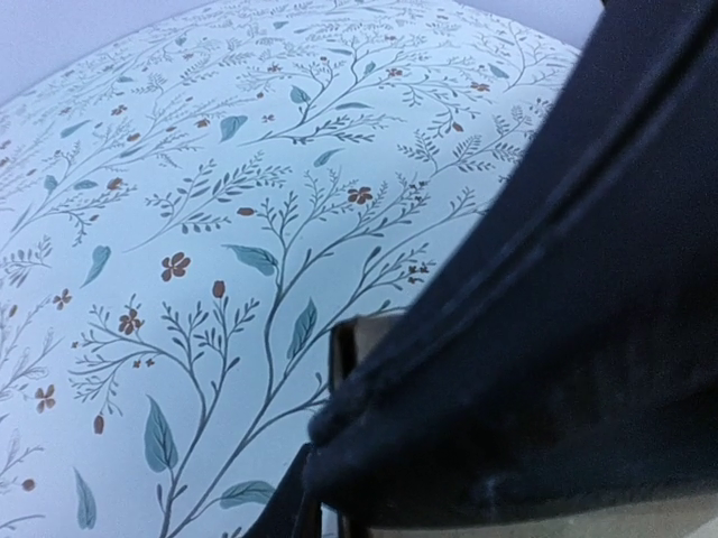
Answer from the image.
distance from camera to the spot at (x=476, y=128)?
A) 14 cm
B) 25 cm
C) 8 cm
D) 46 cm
B
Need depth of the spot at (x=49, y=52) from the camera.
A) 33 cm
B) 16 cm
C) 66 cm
A
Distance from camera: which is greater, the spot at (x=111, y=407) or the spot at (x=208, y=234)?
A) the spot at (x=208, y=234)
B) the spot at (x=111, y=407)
A
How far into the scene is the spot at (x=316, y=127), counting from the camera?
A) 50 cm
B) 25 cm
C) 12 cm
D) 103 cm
B
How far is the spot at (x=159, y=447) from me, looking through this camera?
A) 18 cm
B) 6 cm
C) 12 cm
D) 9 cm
C
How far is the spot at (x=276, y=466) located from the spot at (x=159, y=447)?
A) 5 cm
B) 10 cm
A
